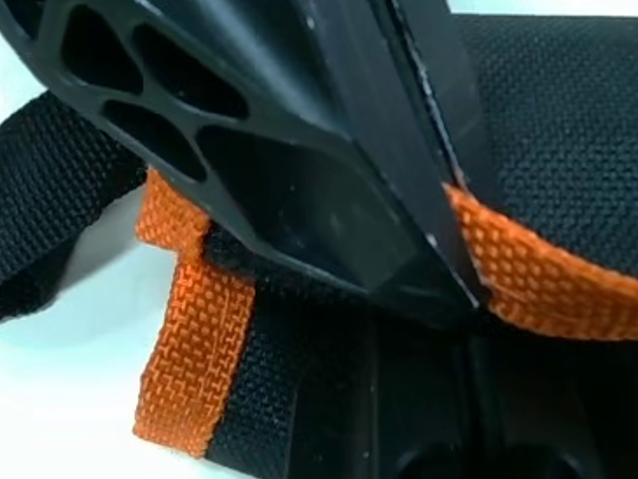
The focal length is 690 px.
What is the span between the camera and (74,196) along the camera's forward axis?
0.314 feet

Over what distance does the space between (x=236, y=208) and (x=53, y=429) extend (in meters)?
0.049

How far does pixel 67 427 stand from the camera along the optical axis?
0.307 ft

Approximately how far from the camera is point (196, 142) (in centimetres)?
6.1

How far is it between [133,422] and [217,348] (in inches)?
0.60

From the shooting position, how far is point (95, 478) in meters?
0.091

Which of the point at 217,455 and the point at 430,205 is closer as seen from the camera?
the point at 430,205

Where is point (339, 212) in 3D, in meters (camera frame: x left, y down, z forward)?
(-0.002, -0.002, 0.062)

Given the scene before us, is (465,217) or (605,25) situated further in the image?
(605,25)

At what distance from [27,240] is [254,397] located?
37 millimetres

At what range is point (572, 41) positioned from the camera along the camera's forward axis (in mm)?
90

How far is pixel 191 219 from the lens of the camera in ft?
0.298

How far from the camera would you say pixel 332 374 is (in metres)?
0.072

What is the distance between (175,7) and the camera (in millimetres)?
52

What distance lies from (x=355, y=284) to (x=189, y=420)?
37 millimetres

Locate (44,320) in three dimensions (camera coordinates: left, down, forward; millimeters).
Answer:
(39, 11, 101)

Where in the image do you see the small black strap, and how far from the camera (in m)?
(27, 217), 0.095 m
